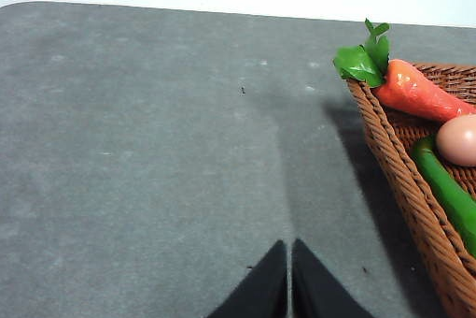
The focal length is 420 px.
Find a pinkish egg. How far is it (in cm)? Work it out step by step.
Pixel: (471, 139)
Edge pixels: (472, 114), (472, 166)
Size in pixels = 166 - 114 = 52 px
Actual size ≈ 4.4 cm
Distance from the camera = focal length * actual size / size in pixels = 420 * 4.4 / 52 = 35.5 cm
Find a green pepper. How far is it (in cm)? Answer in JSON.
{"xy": [465, 215], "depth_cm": 26.7}
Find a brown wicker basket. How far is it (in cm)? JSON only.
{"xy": [423, 215], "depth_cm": 23.3}
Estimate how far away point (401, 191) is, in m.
0.261
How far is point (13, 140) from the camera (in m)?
0.361
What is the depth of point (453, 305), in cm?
22.8
